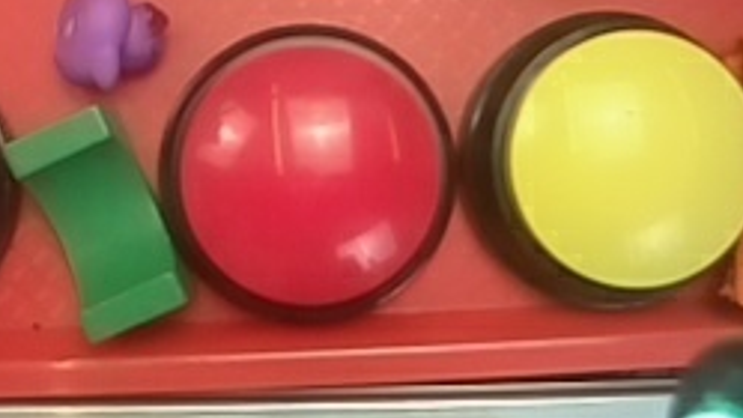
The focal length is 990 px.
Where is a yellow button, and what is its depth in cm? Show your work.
Location: (631, 147)
Endpoints: (634, 31), (634, 288)
Apparent size = 288 - 31 = 257 px
Real size: about 6.9 cm
Distance from the camera = focal length * real size / apparent size = 990 * 6.9 / 257 = 26.6 cm
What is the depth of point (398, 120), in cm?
26.6
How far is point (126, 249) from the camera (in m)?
0.284
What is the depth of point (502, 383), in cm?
28.9
